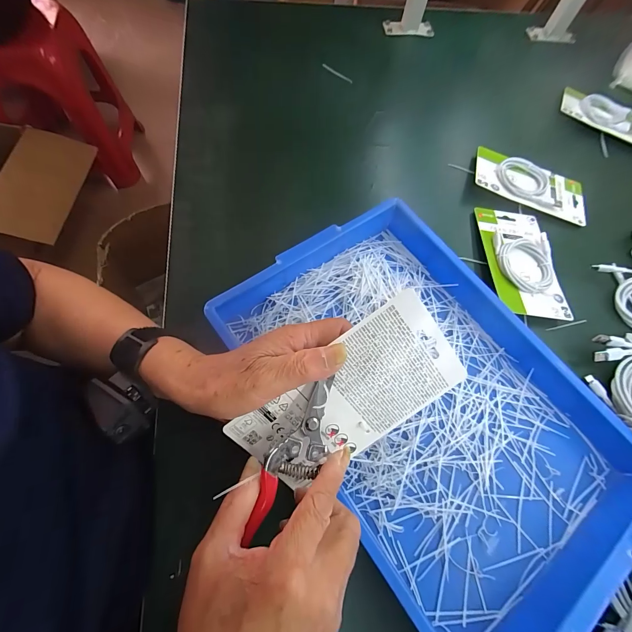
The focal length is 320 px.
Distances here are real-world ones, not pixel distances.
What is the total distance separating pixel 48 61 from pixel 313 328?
1.386 metres

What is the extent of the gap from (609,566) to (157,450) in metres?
0.430

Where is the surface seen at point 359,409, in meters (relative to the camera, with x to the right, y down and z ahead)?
(0.036, 0.077, 0.266)

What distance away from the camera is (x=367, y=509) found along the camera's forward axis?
318 millimetres

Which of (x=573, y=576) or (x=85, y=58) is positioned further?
(x=85, y=58)

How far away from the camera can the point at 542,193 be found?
0.467 m

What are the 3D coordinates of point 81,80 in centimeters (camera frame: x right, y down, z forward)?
(-88.9, -89.2, 122.9)

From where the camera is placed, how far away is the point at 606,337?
0.376m

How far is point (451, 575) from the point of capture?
0.302 m

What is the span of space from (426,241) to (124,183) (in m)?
1.503

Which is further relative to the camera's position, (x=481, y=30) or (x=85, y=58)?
(x=85, y=58)

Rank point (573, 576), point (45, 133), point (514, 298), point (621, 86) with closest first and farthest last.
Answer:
point (573, 576), point (514, 298), point (621, 86), point (45, 133)

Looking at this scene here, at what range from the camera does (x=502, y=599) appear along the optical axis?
0.977 ft

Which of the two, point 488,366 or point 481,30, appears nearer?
point 488,366

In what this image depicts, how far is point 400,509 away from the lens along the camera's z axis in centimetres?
31.9

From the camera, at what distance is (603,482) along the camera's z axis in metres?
0.339

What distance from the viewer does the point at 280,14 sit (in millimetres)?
632

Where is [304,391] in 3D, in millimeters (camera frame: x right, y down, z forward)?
(-9, 59, 253)

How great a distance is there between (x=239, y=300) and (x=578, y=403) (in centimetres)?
39.5

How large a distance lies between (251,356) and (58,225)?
0.974 meters

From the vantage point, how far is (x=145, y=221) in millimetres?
850

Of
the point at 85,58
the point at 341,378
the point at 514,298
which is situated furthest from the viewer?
the point at 85,58

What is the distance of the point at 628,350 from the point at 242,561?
0.459 meters
